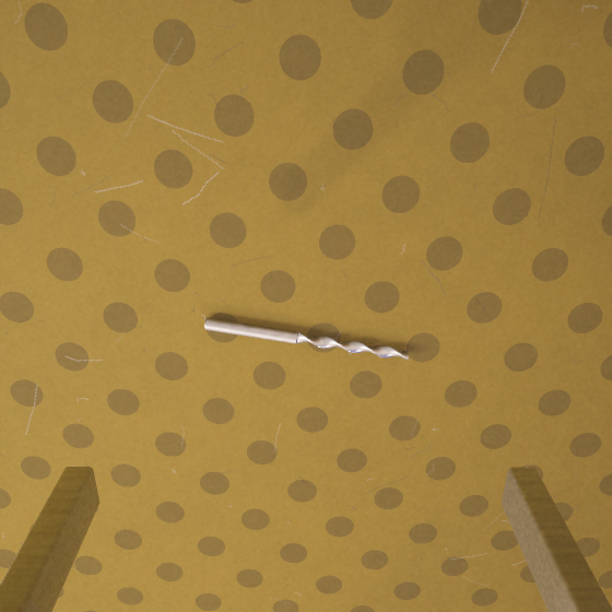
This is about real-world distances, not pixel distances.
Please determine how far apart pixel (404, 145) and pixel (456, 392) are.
About 8.6 cm.
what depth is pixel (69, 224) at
About 16.7 cm.
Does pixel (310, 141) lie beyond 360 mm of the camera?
Nope.
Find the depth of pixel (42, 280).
About 17.4 cm.
